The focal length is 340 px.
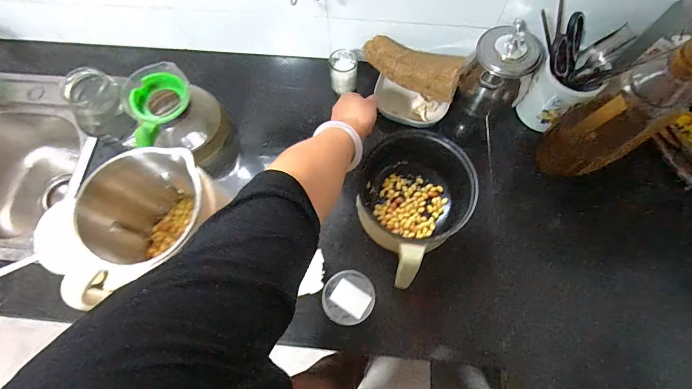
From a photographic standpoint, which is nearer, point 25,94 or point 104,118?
point 104,118

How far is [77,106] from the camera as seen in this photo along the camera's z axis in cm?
58.3

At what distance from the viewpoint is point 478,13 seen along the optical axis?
594mm

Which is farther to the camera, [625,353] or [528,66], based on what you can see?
[625,353]

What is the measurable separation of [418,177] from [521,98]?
253mm

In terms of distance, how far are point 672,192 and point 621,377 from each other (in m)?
0.40

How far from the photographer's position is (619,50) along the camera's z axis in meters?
0.55

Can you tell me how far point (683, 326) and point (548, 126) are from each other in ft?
1.55

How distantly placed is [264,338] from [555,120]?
598mm

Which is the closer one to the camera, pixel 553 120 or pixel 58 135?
pixel 553 120

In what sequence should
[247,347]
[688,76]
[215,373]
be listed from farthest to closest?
[688,76] > [247,347] > [215,373]

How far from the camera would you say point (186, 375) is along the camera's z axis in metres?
0.20

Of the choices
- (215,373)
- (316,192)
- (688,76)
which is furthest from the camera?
(688,76)

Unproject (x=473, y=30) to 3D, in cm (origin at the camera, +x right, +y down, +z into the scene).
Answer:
(22.9, -29.5, 61.3)

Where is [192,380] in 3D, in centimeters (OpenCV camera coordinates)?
(-9.4, 11.4, 20.8)

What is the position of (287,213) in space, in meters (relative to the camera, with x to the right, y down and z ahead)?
(-0.049, 0.016, 0.288)

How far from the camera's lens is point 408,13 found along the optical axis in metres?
0.62

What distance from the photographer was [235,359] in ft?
0.77

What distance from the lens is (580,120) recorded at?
520 millimetres

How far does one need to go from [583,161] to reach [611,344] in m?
0.45

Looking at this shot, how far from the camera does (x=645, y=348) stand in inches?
27.30

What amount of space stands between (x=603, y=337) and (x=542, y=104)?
52.3cm

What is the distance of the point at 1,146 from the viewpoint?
2.596 ft
